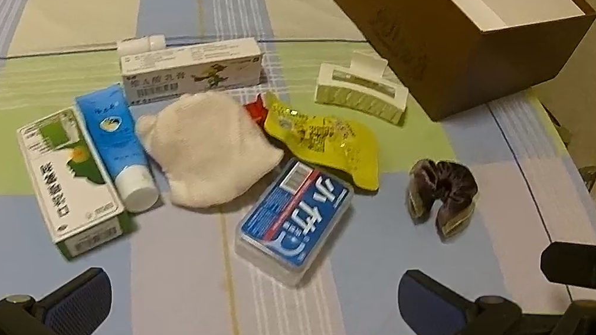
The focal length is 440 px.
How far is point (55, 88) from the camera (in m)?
0.388
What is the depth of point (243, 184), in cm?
31.6
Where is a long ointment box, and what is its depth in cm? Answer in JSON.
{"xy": [193, 71], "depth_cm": 37.5}
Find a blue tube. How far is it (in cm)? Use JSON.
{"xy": [117, 153], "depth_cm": 32.9}
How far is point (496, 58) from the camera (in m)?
0.351
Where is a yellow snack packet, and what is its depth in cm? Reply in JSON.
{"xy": [326, 138], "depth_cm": 35.0}
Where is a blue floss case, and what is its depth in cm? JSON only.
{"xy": [297, 221], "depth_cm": 29.9}
